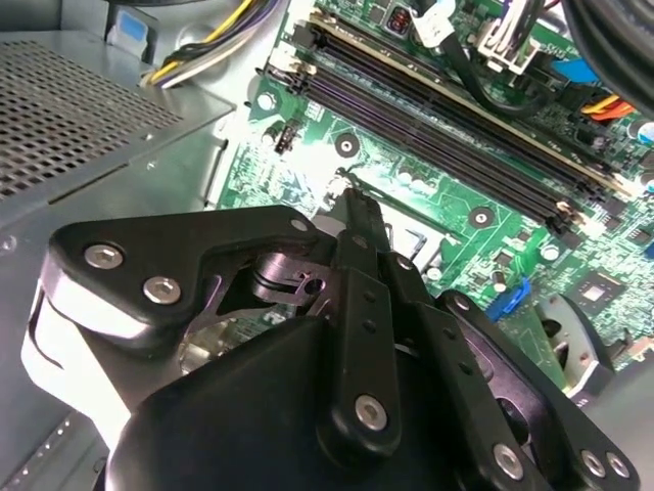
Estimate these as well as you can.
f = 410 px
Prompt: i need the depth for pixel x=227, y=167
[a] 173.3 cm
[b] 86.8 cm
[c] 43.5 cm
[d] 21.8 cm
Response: [d] 21.8 cm

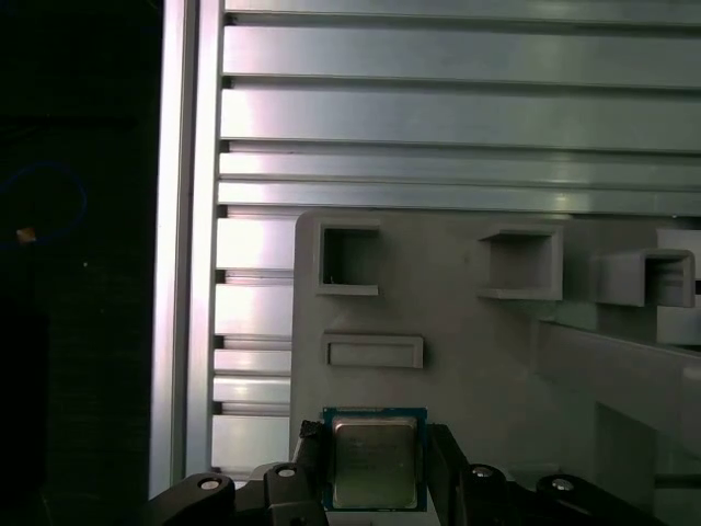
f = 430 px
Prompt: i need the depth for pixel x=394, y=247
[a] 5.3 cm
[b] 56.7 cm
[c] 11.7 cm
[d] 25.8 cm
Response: [d] 25.8 cm

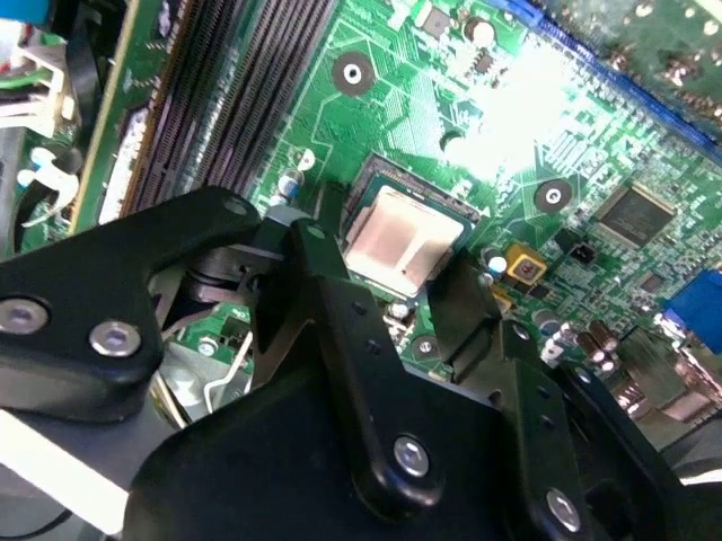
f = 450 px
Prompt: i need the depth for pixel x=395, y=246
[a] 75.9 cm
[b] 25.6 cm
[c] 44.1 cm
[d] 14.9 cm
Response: [d] 14.9 cm

